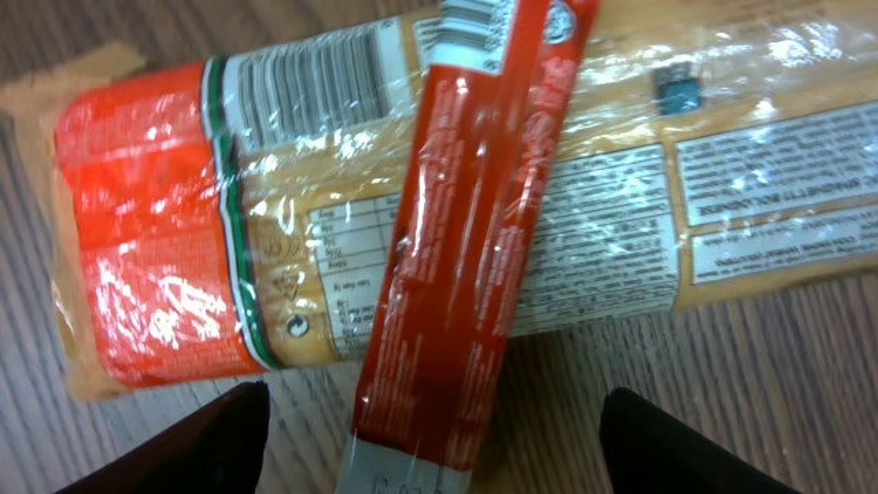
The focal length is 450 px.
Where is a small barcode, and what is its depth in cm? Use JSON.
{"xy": [312, 83], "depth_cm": 10.3}
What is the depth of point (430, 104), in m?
0.086
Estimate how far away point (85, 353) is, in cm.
11.0
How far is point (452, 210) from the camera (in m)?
0.088
